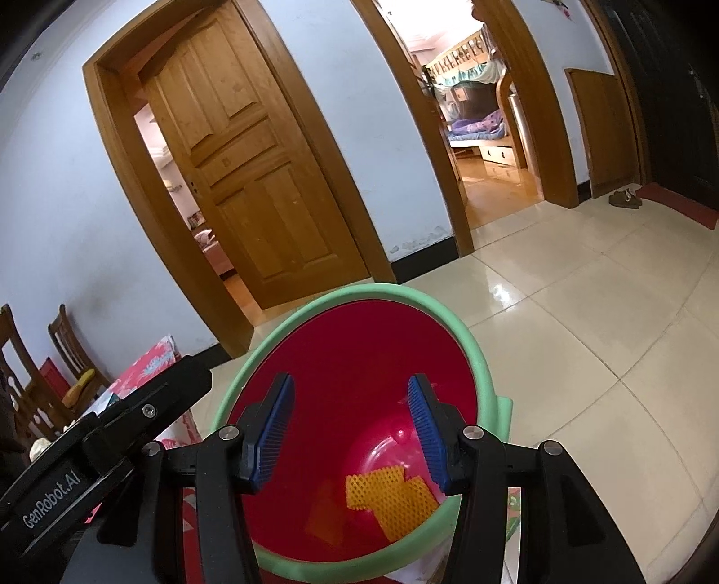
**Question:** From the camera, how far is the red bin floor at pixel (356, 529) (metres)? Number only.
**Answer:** 0.28

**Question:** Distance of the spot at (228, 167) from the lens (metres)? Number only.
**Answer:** 1.28

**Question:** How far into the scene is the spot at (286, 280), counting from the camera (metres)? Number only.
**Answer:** 1.65

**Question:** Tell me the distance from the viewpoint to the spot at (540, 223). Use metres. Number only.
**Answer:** 1.31

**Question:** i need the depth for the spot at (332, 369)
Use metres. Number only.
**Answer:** 0.32

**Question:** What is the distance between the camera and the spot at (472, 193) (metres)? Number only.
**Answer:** 2.13

